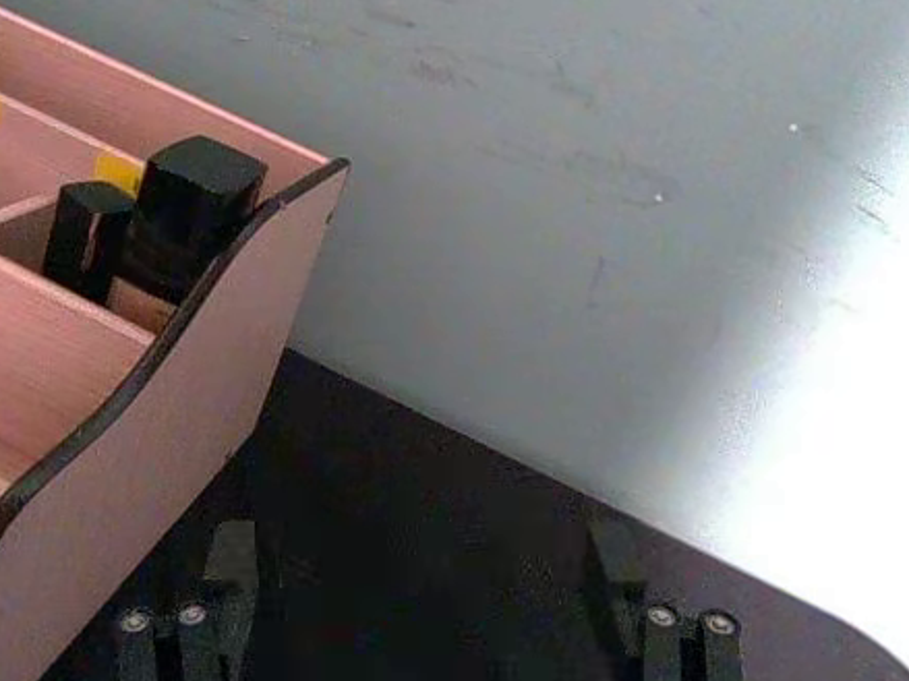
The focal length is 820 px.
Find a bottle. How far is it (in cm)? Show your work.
Location: (201, 185)
Opposite edges: (134, 213), (221, 252)
Size in the image = √((221 - 134)² + (252 - 213)²) = 95 px
True size ≈ 2.7 cm
Distance from the camera = focal length · true size / size in the image = 820 · 2.7 / 95 = 23.3 cm
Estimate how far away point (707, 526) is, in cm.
43.3
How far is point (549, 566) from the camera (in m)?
0.366
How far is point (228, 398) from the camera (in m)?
0.305
